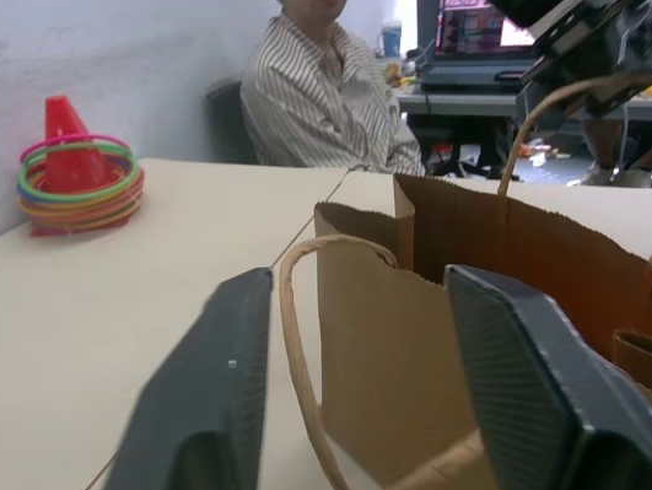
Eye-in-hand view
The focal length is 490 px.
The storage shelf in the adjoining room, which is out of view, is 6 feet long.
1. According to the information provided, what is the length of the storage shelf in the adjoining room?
6 feet
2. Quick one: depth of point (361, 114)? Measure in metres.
Approx. 1.015 meters.
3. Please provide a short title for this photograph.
Robot Gripper at a Paper Bag
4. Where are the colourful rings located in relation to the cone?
The colourful rings are stacked around the cone.
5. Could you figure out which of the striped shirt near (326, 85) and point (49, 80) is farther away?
The striped shirt near (326, 85).
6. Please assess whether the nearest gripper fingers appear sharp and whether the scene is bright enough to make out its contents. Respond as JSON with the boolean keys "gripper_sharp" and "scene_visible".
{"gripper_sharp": false, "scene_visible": true}
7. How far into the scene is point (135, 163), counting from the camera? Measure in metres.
Approx. 0.720 meters.
